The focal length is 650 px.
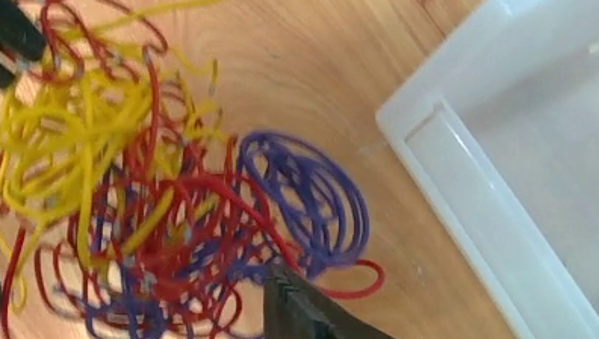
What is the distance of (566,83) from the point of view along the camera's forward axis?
10.95 inches

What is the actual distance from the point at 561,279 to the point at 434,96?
0.230 feet

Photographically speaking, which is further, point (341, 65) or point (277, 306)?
point (341, 65)

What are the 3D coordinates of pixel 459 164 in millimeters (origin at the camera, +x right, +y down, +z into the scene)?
(52, -2, 236)

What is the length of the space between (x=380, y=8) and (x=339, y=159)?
6.9 cm

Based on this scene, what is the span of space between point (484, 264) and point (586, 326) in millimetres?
34

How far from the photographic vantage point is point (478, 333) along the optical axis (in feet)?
0.863

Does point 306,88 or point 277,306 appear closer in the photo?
point 277,306

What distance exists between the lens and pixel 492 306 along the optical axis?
265 millimetres

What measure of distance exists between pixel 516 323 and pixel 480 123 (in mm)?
83

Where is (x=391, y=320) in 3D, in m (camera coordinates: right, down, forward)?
(0.035, 0.060, 0.268)

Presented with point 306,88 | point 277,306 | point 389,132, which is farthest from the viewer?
point 306,88

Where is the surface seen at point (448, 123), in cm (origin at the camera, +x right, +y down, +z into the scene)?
(4.9, -1.5, 23.7)

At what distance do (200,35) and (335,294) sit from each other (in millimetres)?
134

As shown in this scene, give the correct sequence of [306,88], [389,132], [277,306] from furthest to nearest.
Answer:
[306,88] > [389,132] > [277,306]

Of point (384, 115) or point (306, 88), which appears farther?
point (306, 88)

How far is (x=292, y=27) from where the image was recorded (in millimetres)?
302

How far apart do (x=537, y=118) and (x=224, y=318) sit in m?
0.147

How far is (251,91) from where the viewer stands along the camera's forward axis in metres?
0.298

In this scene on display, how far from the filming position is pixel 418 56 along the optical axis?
0.291 meters

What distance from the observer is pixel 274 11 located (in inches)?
12.00

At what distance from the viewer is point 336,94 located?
0.957 ft

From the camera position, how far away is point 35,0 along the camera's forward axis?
1.046 ft
